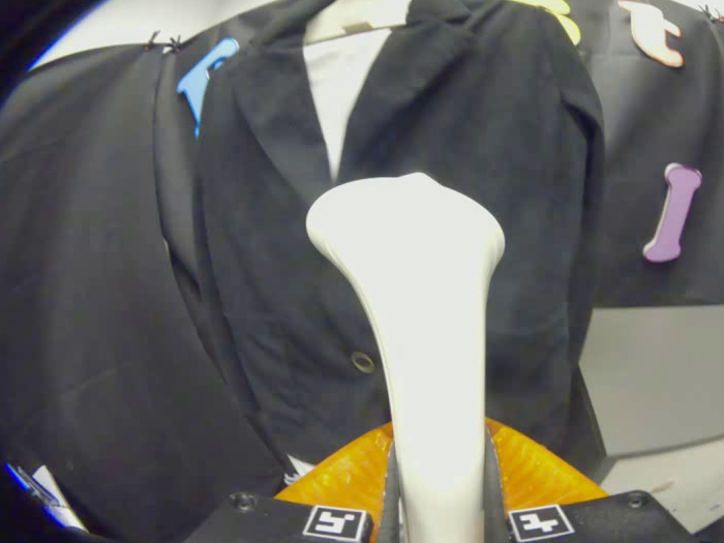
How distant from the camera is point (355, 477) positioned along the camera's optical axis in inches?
3.63

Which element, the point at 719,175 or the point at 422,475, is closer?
the point at 422,475

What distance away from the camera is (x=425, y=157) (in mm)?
211

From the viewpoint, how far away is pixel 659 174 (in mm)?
486

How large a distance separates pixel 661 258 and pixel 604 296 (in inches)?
7.64

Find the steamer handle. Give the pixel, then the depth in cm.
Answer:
(427, 348), 11.6 cm

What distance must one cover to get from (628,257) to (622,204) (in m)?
0.14

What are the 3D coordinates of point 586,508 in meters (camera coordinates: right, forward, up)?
(0.051, 0.049, -0.068)

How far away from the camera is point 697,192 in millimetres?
475

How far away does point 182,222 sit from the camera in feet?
2.88

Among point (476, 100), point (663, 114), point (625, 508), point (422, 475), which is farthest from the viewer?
point (663, 114)

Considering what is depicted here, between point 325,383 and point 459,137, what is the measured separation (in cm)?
24.2

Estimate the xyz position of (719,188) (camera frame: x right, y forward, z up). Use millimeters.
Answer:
(820, 442, 271)

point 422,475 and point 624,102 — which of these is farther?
point 624,102

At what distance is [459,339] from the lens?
0.380ft

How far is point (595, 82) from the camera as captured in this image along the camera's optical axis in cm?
46.0

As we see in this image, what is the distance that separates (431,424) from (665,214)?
78.6cm

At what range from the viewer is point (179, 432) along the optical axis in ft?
2.68
